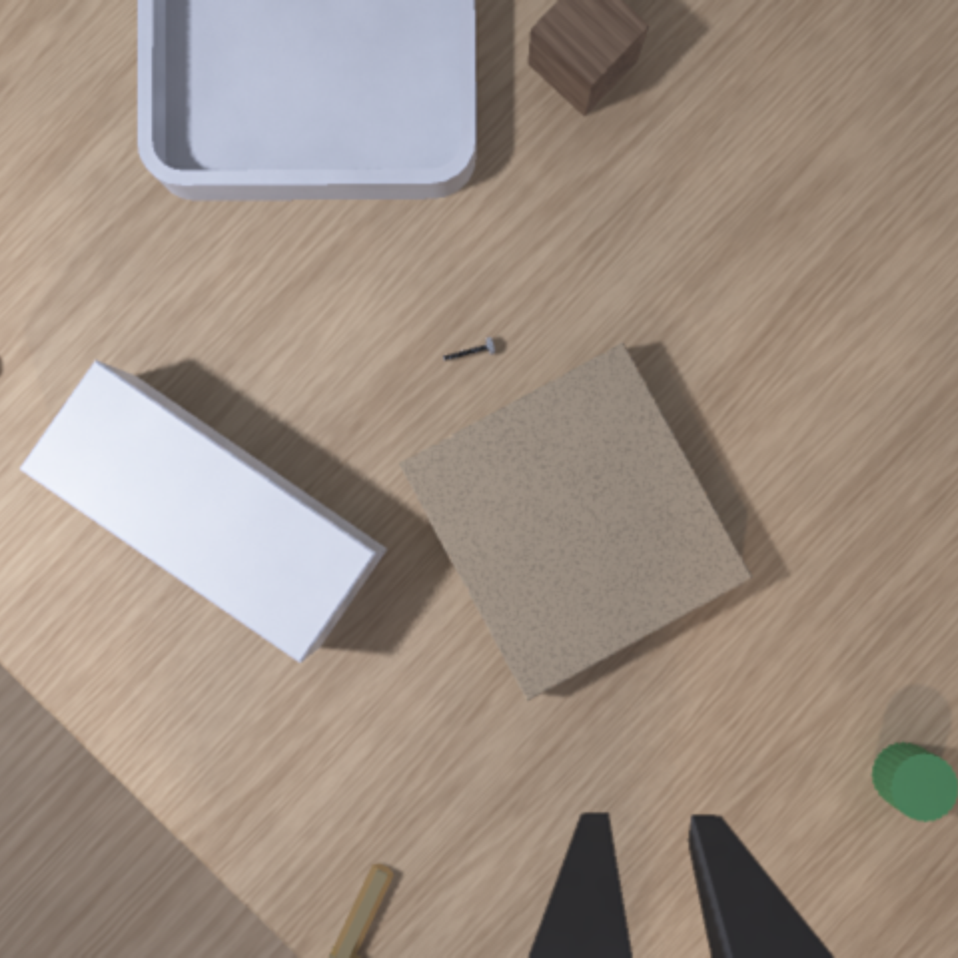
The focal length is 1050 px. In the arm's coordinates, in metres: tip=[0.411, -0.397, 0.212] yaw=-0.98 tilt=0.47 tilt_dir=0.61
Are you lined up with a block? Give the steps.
Block: at (204, 509)
Going straight down, the gripper lands at: (537, 610)
Error right in the picture ≈ -0.123 m
Error up in the picture ≈ 0.036 m
Picture right, in the arm's axes = (cos(yaw), sin(yaw)) = (cos(-0.98), sin(-0.98)) = (0.557, -0.830)
Picture up, in the arm's axes = (-sin(yaw), cos(yaw)) = (0.830, 0.557)
Move = error right × picture right + error up × picture up = -0.123 × (0.557, -0.830) + 0.036 × (0.830, 0.557) = (-0.039, 0.122) m
Goal = tip + move = (0.411, -0.397) + (-0.039, 0.122) = (0.372, -0.275) m
Distance to move = √((-0.039)² + 0.122²) = 0.128 m
Lined up (within 0.02 m)? 0.128 ≥ 0.02, so no
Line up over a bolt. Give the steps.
Bolt: at (474, 350)
Going straight down, the gripper lands at: (537, 610)
Error right in the picture ≈ -0.027 m
Error up in the picture ≈ 0.103 m
Picture right, in the arm's axes = (cos(yaw), sin(yaw)) = (cos(-0.98), sin(-0.98)) = (0.557, -0.830)
Picture up, in the arm's axes = (-sin(yaw), cos(yaw)) = (0.830, 0.557)
Move = error right × picture right + error up × picture up = -0.027 × (0.557, -0.830) + 0.103 × (0.830, 0.557) = (0.070, 0.080) m
Goal = tip + move = (0.411, -0.397) + (0.070, 0.080) = (0.481, -0.317) m
Distance to move = √(0.070² + 0.080²) = 0.106 m
Lined up to begin with (within 0.02 m)? 0.106 ≥ 0.02, so no
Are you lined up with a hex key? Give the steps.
Hex key: at (362, 913)
Going straight down, the gripper lands at: (537, 610)
Error right in the picture ≈ -0.066 m
Error up in the picture ≈ -0.122 m
Picture right, in the arm's axes = (cos(yaw), sin(yaw)) = (cos(-0.98), sin(-0.98)) = (0.557, -0.830)
Picture up, in the arm's axes = (-sin(yaw), cos(yaw)) = (0.830, 0.557)
Move = error right × picture right + error up × picture up = -0.066 × (0.557, -0.830) + (-0.122) × (0.830, 0.557) = (-0.138, -0.013) m
Goal = tip + move = (0.411, -0.397) + (-0.138, -0.013) = (0.273, -0.410) m
Distance to move = √((-0.138)² + (-0.013)²) = 0.139 m
Lined up (within 0.02 m)? 0.139 ≥ 0.02, so no
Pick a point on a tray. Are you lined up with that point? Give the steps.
Tray: at (308, 98)
Going straight down, the gripper lands at: (537, 610)
Error right in the picture ≈ -0.098 m
Error up in the picture ≈ 0.204 m
Picture right, in the arm's axes = (cos(yaw), sin(yaw)) = (cos(-0.98), sin(-0.98)) = (0.557, -0.830)
Picture up, in the arm's axes = (-sin(yaw), cos(yaw)) = (0.830, 0.557)
Move = error right × picture right + error up × picture up = -0.098 × (0.557, -0.830) + 0.204 × (0.830, 0.557) = (0.115, 0.195) m
Goal = tip + move = (0.411, -0.397) + (0.115, 0.195) = (0.526, -0.202) m
Distance to move = √(0.115² + 0.195²) = 0.226 m
Lined up (within 0.02 m)? 0.226 ≥ 0.02, so no
